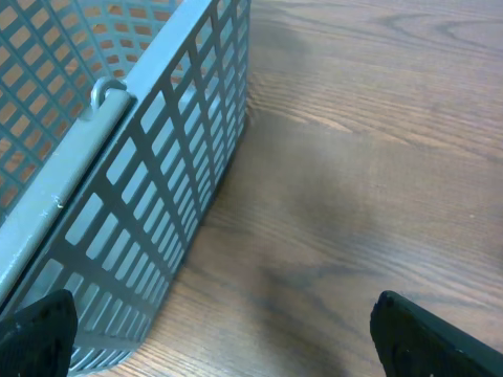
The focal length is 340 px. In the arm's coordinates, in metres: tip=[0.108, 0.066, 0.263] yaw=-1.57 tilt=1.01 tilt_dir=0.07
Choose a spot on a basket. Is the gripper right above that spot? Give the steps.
Basket: at (66, 101)
Going straight down, the gripper lands at: (252, 371)
Error right in the picture ≈ -0.231 m
Error up in the picture ≈ 0.311 m
Picture right, in the arm's axes = (cos(yaw), sin(yaw)) = (cos(-1.57), sin(-1.57)) = (0.001, -1.000)
Picture up, in the arm's axes = (-sin(yaw), cos(yaw)) = (1.000, 0.001)
Move = error right × picture right + error up × picture up = -0.231 × (0.001, -1.000) + 0.311 × (1.000, 0.001) = (0.311, 0.231) m
New position = tip + move = (0.108, 0.066) + (0.311, 0.231) = (0.419, 0.297) m
Distance to move = √(0.311² + 0.231²) = 0.387 m
Lined up (within 0.02 m)? 0.387 ≥ 0.02, so no
